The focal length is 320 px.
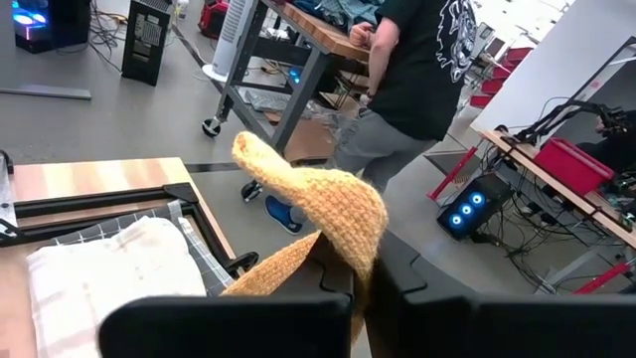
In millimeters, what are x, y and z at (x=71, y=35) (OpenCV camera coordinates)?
(-1626, -939, 2104)

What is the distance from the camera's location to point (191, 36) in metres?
3.232

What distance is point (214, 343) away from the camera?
3.5 cm

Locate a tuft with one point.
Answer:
(297,184)

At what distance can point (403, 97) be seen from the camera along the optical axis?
122.9 centimetres

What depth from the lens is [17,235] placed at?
0.492 m

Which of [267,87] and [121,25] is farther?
[121,25]

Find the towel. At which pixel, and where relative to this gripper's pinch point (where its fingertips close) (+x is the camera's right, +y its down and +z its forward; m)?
(343, 210), offset (-0.004, -0.010, -0.028)

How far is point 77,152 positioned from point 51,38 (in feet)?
3.281

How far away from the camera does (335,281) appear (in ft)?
0.204

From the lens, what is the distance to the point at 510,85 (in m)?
4.472

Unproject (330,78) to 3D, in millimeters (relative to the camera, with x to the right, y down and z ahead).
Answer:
(95, -704, 2278)

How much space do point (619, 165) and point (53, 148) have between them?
4025 millimetres

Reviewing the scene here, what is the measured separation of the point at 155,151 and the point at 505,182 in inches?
103.25

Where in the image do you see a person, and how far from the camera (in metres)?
[417, 69], 1.187 metres

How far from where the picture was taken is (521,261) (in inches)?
115.38

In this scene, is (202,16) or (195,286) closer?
(195,286)

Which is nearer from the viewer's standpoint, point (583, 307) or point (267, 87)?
point (583, 307)

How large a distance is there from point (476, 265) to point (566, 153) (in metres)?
1.050

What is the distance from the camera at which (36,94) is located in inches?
66.70
